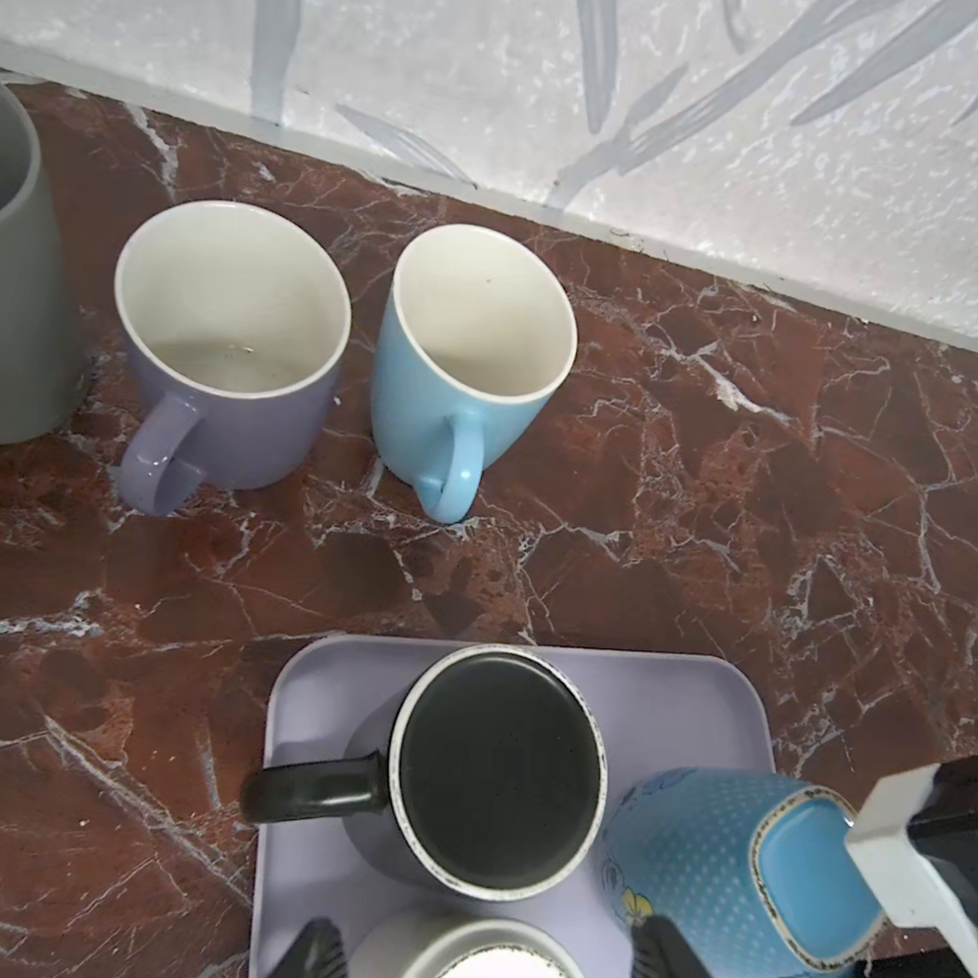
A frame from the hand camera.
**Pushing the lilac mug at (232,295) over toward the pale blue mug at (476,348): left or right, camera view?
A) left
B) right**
B

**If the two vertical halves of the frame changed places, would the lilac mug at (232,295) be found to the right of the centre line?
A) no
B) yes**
B

